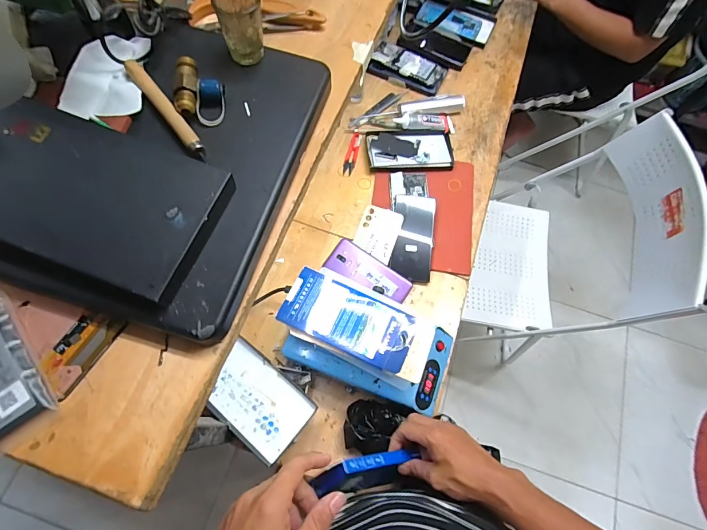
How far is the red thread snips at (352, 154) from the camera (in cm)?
80.8
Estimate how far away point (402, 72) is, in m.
0.872
